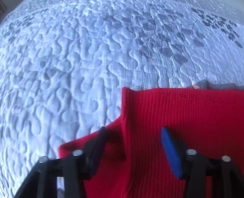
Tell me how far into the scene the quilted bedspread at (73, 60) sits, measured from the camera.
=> About 17 cm
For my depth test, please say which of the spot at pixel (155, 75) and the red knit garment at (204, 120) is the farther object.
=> The spot at pixel (155, 75)
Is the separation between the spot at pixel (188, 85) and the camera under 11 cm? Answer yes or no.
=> No
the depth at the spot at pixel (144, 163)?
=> About 10 cm
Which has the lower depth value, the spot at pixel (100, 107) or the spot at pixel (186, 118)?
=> The spot at pixel (186, 118)
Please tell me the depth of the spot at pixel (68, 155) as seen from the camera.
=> About 7 cm
